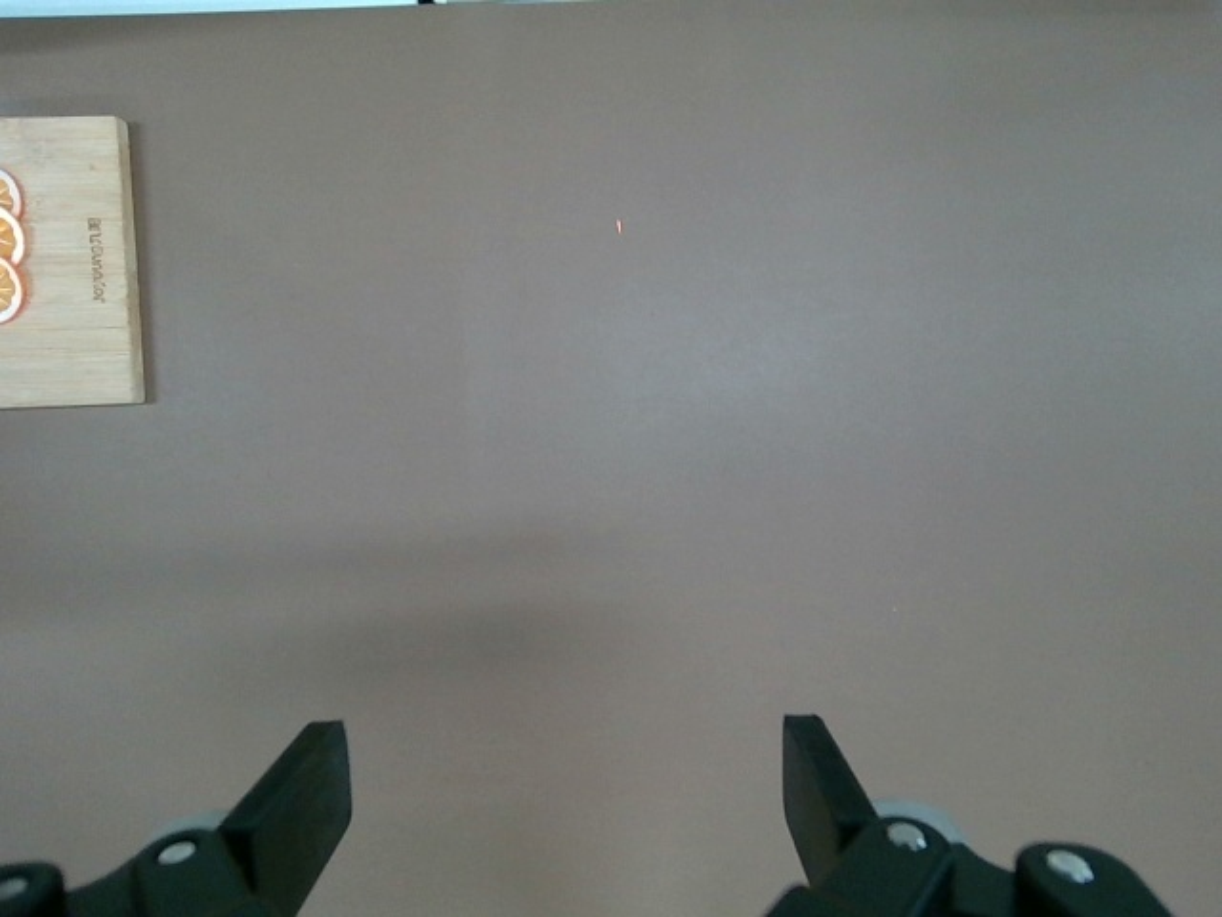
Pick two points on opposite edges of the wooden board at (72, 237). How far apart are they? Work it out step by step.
Real size ≈ 23.5 cm
Edges: (72, 119), (72, 404)
Size in pixels = 404 − 119 = 285 px
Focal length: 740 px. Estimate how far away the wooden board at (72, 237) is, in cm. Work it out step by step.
Distance = focal length × real size ÷ size in pixels = 740 × 23.5 ÷ 285 = 61.0 cm
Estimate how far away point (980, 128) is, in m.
0.63
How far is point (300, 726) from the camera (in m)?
0.65
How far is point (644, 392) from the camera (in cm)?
63.8
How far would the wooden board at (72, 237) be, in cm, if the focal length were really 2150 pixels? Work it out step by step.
Distance = focal length × real size ÷ size in pixels = 2150 × 23.5 ÷ 285 = 177.3 cm
